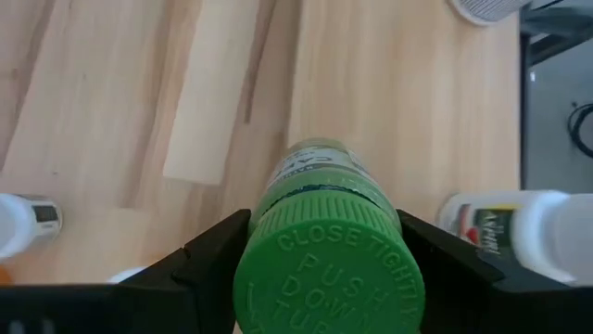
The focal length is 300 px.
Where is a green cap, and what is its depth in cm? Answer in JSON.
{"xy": [328, 278], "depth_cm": 6.4}
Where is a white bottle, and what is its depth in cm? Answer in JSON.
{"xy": [530, 226], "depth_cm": 15.6}
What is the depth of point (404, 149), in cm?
21.9
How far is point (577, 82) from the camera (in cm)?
157.3
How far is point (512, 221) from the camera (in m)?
0.16
